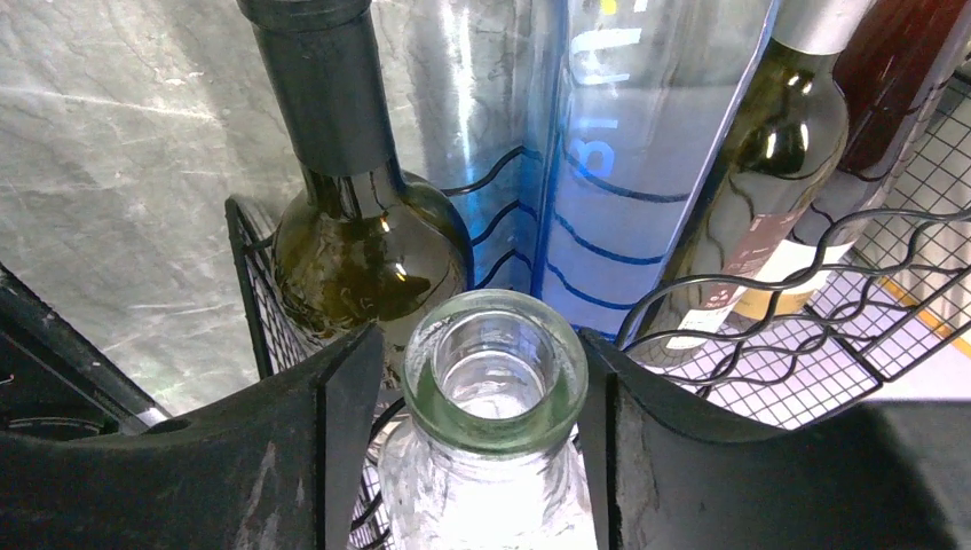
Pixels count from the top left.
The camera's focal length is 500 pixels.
**Determine whether the olive bottle located at <762, 149> is within 30 centimetres of the end-effector fingertips. Return a boolean.**
True

**Give the distance from the end effector fingertips to the blue bottle located at <641, 126>. Use centimetres. Leave out the unit.**
8.2

**How far does the dark green bottle located at <349, 229> sit from the gripper fingertips (centimetres)? Leave out the unit.**
5.0

